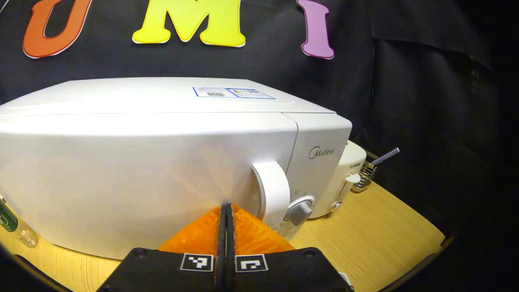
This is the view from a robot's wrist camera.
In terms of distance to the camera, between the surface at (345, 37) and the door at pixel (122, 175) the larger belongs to the surface at (345, 37).
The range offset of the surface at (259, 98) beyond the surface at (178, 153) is 8 cm.
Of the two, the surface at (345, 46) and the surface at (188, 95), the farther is the surface at (345, 46).
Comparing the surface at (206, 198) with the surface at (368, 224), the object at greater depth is the surface at (368, 224).
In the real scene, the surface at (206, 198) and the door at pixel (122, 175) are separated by 6 cm, point to point.
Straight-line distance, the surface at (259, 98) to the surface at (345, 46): 73 cm.
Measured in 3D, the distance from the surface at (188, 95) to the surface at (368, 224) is 42 cm.
